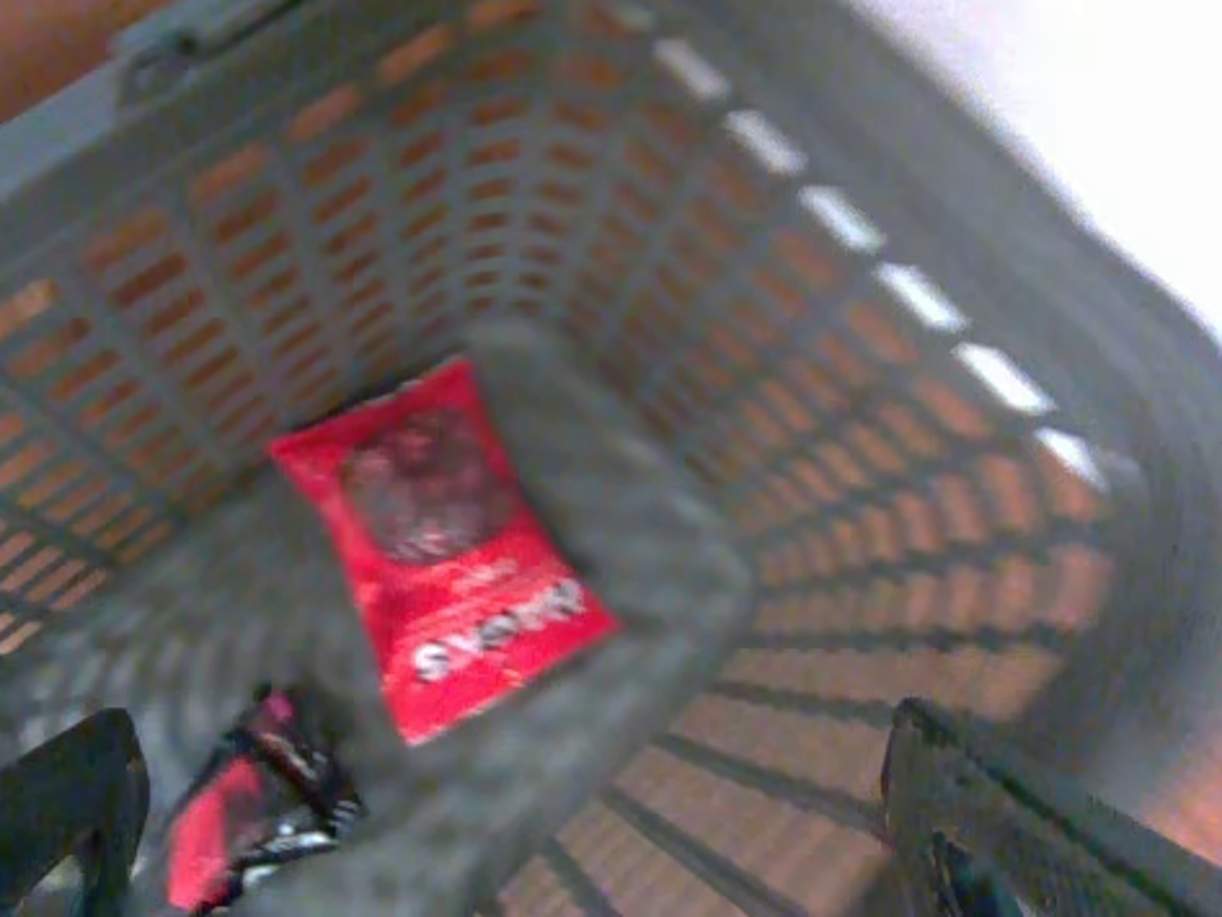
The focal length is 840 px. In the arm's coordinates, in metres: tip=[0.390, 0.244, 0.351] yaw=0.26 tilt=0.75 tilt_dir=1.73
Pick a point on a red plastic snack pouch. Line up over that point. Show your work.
Red plastic snack pouch: pixel (481, 610)
Where the gripper would land: (448, 717)
Error right in the image ≈ 0.013 m
Error up in the image ≈ 0.050 m
Image right, in the arm's axes = (cos(yaw), sin(yaw)) = (cos(0.26), sin(0.26)) = (0.966, 0.257)
Image up, in the arm's axes = (-sin(yaw), cos(yaw)) = (-0.257, 0.966)
Move = error right × image right + error up × image up = 0.013 × (0.966, 0.257) + 0.050 × (-0.257, 0.966) = (0.000, 0.052) m
Goal = tip + move = (0.390, 0.244) + (0.000, 0.052) = (0.390, 0.296) m
Distance to move = √(0.000² + 0.052²) = 0.052 m
Lined up to begin with (within 0.02 m)? 0.052 ≥ 0.02, so no
